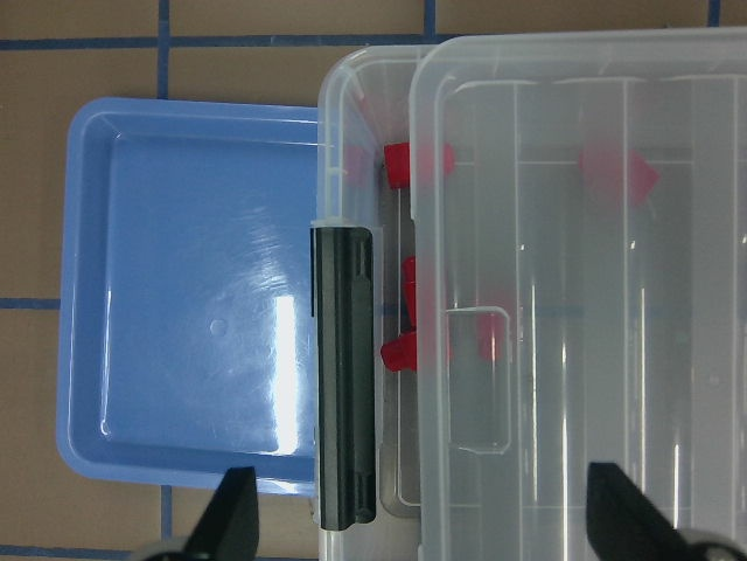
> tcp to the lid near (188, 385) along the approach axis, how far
32.7 centimetres.
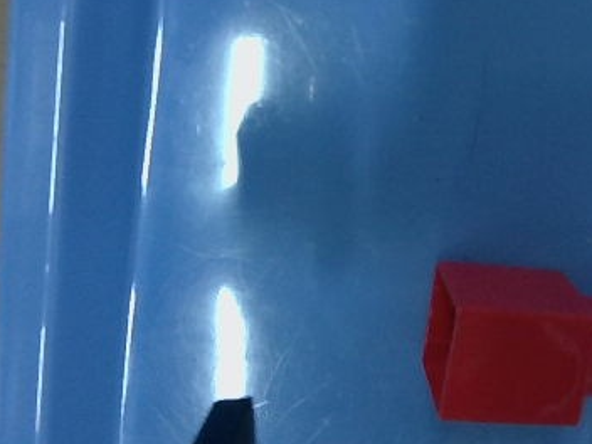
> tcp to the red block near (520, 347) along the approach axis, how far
4.9 centimetres.
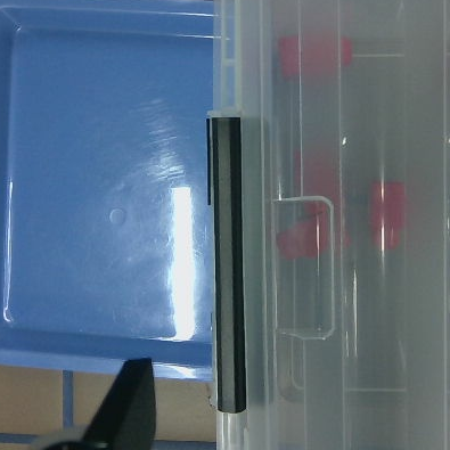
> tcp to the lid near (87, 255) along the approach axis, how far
32.9 centimetres.
